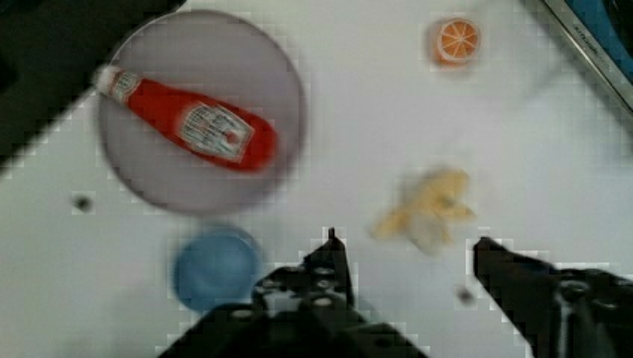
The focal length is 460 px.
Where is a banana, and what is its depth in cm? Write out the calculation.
Location: (429, 208)
Edges: (412, 196), (453, 240)
Size in the image = √((453 − 412)² + (240 − 196)²) = 60 px
Physical size ≈ 7.6 cm
Depth = focal length × physical size / size in the image = 460 × 7.6 / 60 = 58.3 cm
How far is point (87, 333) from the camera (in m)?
0.575
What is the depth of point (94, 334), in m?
0.575
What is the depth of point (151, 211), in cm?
57.7
